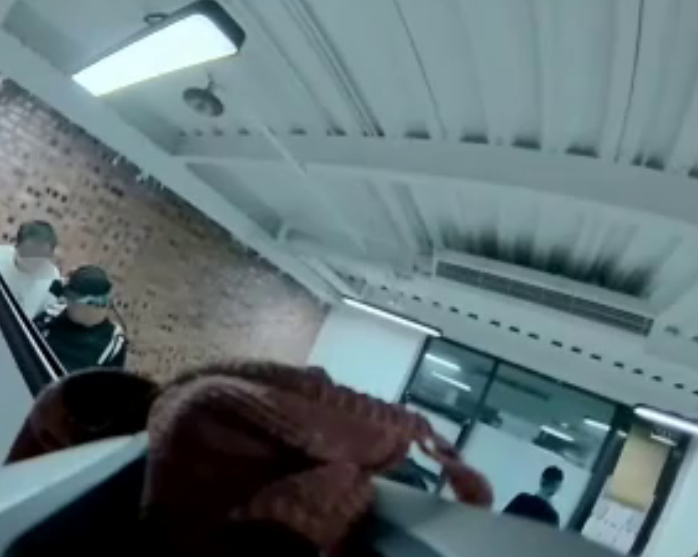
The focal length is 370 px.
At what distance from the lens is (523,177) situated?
61.30 inches

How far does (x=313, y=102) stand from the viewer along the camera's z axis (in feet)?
5.808

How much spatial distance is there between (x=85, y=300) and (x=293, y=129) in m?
1.475

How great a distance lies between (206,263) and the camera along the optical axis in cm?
320.9

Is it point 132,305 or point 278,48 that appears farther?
point 132,305

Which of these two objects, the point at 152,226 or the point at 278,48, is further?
the point at 152,226

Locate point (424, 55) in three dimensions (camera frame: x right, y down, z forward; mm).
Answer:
(313, -776, 1296)

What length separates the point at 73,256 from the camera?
2.082 m

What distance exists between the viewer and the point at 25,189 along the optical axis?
1.683 meters

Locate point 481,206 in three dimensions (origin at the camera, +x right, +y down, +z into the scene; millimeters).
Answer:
(751, -388, 2205)

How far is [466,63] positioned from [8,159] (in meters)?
2.406

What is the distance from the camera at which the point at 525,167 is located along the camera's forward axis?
61.46 inches

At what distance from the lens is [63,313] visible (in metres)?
1.357

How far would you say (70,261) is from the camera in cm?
207.8

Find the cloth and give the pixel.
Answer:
[258, 464]

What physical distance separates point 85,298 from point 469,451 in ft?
14.698

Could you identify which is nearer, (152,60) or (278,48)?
(152,60)

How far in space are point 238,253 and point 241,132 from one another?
147.2cm
